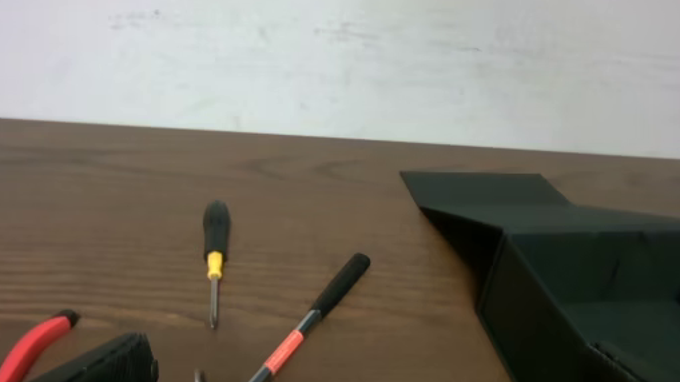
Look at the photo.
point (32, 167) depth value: 0.476 meters
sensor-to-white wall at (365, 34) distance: 0.543 meters
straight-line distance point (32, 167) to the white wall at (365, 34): 0.399 meters
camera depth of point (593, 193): 0.540 meters
